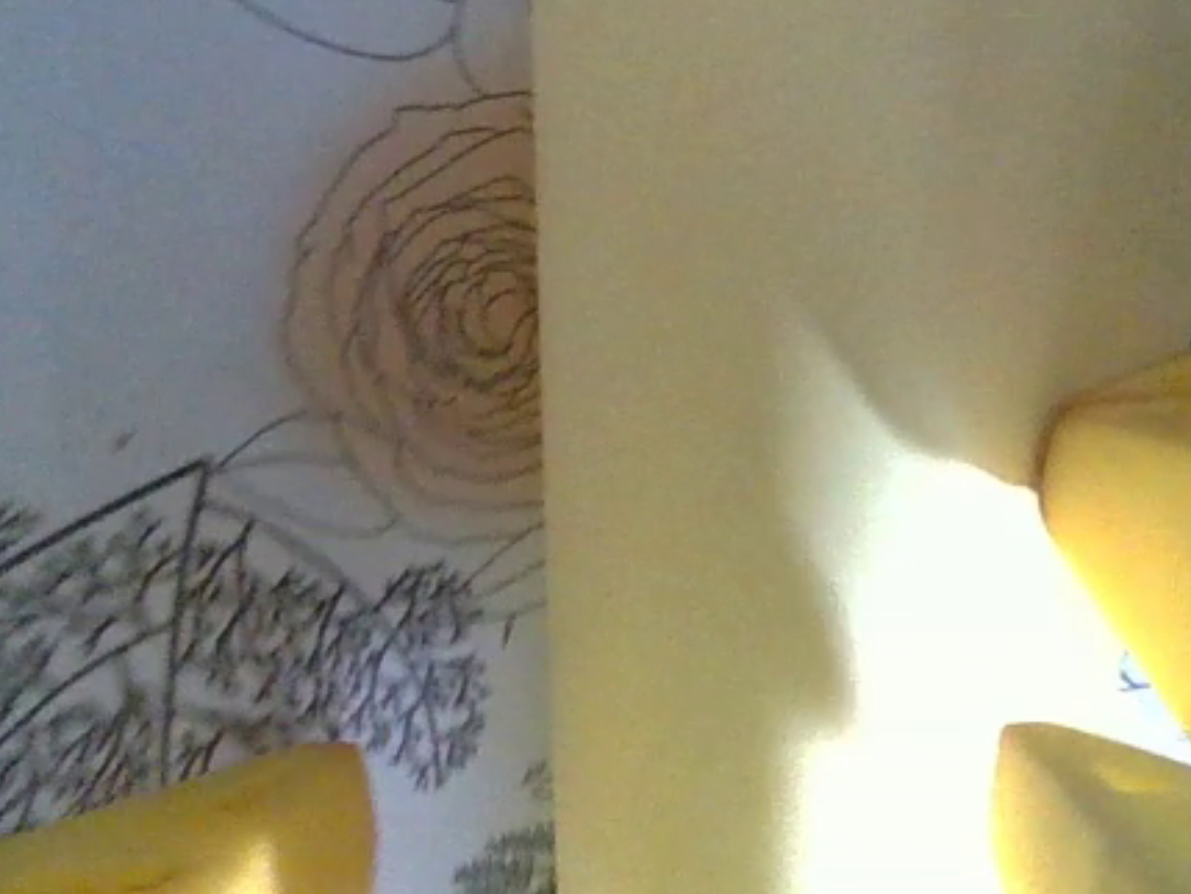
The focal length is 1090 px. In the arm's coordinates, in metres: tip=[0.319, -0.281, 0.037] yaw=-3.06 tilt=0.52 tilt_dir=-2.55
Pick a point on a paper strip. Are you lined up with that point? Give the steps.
Paper strip: pixel (845, 223)
Going straight down, the gripper lands at: (592, 690)
Error right in the picture ≈ 0.029 m
Error up in the picture ≈ 0.046 m
Picture right, in the arm's axes = (cos(yaw), sin(yaw)) = (cos(-3.06), sin(-3.06)) = (-0.997, -0.082)
Picture up, in the arm's axes = (-sin(yaw), cos(yaw)) = (0.082, -0.997)
Move = error right × picture right + error up × picture up = 0.029 × (-0.997, -0.082) + 0.046 × (0.082, -0.997) = (-0.025, -0.048) m
Goal = tip + move = (0.319, -0.281) + (-0.025, -0.048) = (0.294, -0.329) m
Length of the move = √((-0.025)² + (-0.048)²) = 0.054 m
Lined up (within 0.02 m)? 0.054 ≥ 0.02, so no
